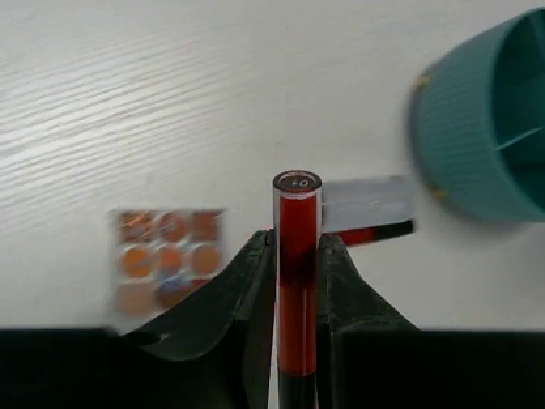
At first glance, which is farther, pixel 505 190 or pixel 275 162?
pixel 275 162

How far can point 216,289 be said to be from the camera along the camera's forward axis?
101 mm

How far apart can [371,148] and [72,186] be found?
20.8cm

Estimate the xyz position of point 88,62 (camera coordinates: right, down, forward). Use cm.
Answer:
(-11.1, -8.6, 31.6)

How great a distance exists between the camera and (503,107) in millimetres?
336

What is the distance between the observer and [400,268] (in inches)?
15.32

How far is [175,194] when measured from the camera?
332 mm

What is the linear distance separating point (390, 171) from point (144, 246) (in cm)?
18.9

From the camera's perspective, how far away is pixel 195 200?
0.336 meters

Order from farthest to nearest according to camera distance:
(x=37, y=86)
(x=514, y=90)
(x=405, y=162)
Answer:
1. (x=405, y=162)
2. (x=514, y=90)
3. (x=37, y=86)

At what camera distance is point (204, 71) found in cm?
34.1

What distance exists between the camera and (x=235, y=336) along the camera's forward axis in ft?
0.257

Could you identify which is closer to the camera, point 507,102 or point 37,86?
point 37,86

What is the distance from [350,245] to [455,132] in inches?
4.23

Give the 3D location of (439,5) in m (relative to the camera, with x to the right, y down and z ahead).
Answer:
(0.140, -0.166, 0.412)

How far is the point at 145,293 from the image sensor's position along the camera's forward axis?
1.049ft

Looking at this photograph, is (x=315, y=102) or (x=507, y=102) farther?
(x=315, y=102)

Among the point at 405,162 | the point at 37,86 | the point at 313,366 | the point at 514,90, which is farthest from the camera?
the point at 405,162

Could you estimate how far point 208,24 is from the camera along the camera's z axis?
0.343m

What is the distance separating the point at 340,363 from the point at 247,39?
0.335 m

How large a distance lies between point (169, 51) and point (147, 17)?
0.97 inches

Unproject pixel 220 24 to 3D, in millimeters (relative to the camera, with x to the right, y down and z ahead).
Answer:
(-35, -122, 346)

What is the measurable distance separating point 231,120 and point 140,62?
6.8 cm
